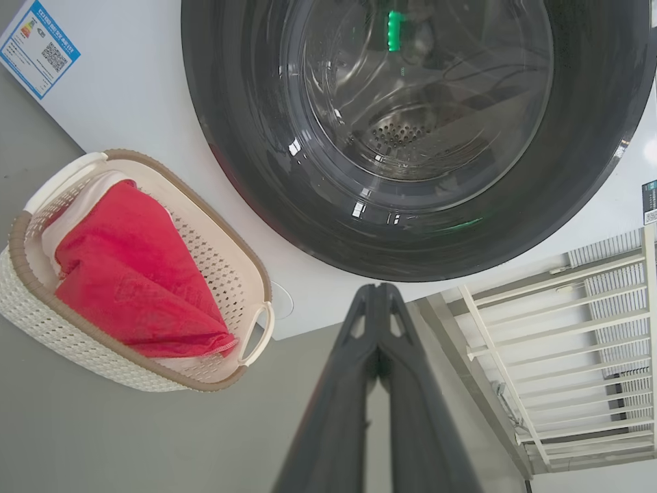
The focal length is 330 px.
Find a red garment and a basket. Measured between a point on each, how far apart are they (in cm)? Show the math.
Red garment: at (134, 286), depth ≈ 40.1 cm
Basket: at (24, 281), depth ≈ 30.1 cm
Gap in the image plane ≈ 3.9 cm
Depth gap = 40.1 − 30.1 = 10.0 cm
Total distance = √(gap in the image plane² + depth gap²) = √(3.9² + 10.0²) = 10.7 cm
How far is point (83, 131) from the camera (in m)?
0.43
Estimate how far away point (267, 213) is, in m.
0.47
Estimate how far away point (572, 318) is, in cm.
167.4
